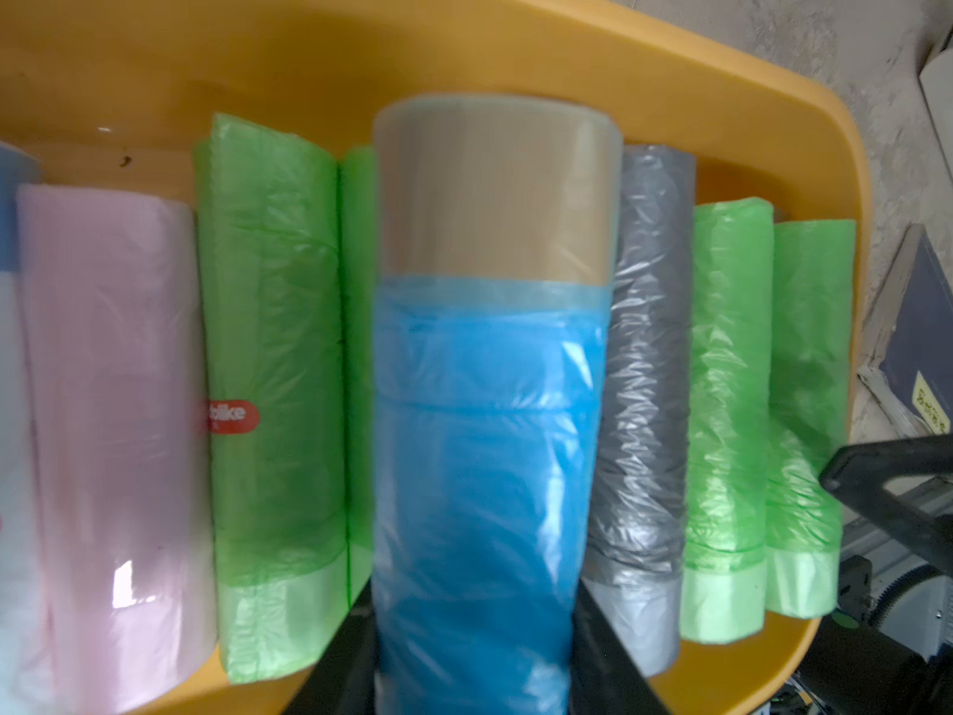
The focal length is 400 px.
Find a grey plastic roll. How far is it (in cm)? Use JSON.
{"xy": [631, 569], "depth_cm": 12.1}
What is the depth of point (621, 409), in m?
0.117
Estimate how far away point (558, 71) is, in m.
0.121
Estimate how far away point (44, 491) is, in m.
0.101
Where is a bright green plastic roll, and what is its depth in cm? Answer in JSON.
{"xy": [813, 244], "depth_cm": 14.6}
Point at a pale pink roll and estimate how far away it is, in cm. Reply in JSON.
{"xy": [111, 291], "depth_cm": 9.9}
